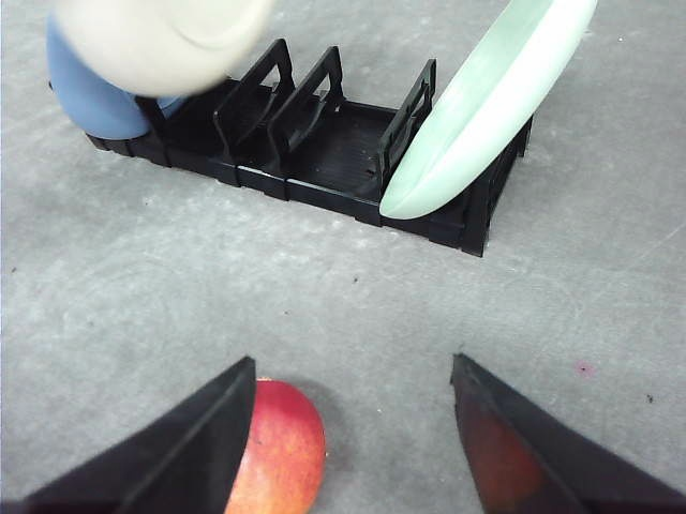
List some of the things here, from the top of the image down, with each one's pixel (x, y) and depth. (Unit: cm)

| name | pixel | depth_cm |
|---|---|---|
| light green plate | [513, 67] | 22.1 |
| blue cup | [100, 108] | 39.7 |
| black dish rack | [307, 142] | 42.6 |
| red apple | [281, 471] | 22.9 |

